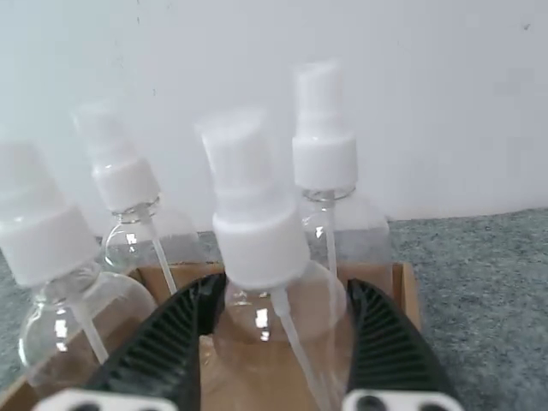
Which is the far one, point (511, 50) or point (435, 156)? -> point (435, 156)
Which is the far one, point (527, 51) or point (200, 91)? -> point (200, 91)
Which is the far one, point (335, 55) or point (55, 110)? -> point (55, 110)
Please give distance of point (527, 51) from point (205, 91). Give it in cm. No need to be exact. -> 23 centimetres
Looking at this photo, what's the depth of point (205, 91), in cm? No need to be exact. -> 31 centimetres
